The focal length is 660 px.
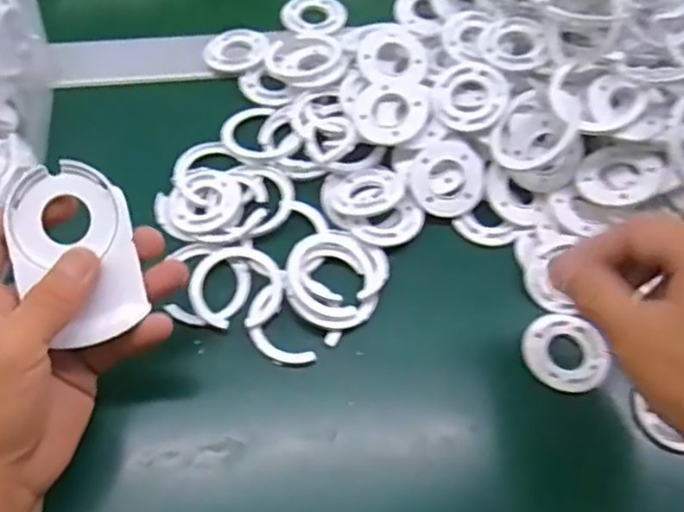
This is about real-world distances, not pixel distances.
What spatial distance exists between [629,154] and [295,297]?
208 mm

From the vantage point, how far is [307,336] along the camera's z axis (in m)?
0.37

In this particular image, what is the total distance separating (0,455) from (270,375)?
0.504 ft

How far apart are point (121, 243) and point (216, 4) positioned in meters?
0.86

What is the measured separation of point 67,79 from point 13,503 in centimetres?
28.4

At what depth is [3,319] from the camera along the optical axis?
0.27m

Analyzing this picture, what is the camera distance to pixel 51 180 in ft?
1.00

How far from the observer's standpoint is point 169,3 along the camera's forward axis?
1040 millimetres

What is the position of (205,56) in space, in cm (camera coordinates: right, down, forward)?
(-9.4, -13.5, 45.4)

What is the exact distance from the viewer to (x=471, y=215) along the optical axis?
402 millimetres

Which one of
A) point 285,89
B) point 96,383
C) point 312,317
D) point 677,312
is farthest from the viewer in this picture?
point 285,89

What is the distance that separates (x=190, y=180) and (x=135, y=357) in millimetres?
117

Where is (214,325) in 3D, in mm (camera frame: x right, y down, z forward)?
(-70, 38, 357)

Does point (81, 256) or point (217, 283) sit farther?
point (217, 283)

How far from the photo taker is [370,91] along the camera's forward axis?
1.347 feet

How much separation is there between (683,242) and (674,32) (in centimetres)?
17.0

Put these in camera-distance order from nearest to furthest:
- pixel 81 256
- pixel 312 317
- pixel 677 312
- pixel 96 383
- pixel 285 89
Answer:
pixel 677 312, pixel 81 256, pixel 96 383, pixel 312 317, pixel 285 89

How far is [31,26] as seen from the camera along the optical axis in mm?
414

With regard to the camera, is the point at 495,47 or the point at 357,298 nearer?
the point at 357,298

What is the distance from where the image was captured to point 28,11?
1.341 ft

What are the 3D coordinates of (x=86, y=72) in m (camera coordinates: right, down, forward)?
(-0.172, -0.123, 0.443)

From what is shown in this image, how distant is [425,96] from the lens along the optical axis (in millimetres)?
409

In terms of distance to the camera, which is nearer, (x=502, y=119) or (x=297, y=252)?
(x=297, y=252)
